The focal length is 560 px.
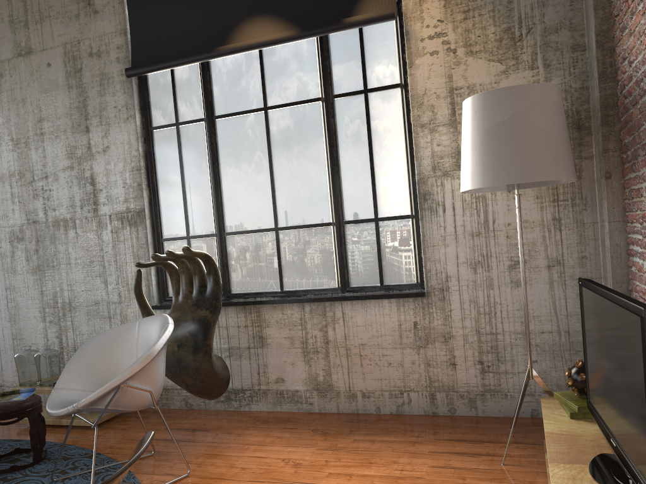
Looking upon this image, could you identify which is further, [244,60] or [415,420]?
[244,60]

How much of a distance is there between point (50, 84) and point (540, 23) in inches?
174

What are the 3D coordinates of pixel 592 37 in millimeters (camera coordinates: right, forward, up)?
(1743, 3621, 1443)

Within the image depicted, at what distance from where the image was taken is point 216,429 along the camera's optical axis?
449cm

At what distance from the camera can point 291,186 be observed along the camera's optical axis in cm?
477

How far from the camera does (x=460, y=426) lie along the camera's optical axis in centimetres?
409

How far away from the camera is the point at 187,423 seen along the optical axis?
4723mm

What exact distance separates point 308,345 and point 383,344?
2.12 ft

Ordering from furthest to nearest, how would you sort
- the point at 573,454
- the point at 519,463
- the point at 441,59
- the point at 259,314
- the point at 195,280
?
the point at 259,314, the point at 195,280, the point at 441,59, the point at 519,463, the point at 573,454

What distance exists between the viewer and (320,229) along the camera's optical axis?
471cm

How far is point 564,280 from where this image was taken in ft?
13.2

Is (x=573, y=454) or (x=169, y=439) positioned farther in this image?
(x=169, y=439)

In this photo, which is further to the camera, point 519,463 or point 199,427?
point 199,427

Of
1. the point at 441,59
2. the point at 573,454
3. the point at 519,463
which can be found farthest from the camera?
the point at 441,59

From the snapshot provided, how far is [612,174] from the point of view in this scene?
139 inches

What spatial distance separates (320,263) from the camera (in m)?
4.73

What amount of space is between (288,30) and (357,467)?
3362 mm

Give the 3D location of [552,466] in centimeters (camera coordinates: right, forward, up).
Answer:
(102, 249, -92)

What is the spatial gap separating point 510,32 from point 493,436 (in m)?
2.86

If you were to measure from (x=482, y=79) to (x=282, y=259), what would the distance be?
7.03 feet

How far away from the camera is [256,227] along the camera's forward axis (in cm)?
490

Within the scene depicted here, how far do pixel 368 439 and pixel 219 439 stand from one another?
1146 mm

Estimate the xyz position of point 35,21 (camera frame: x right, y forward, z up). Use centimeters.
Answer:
(-279, 542, 231)
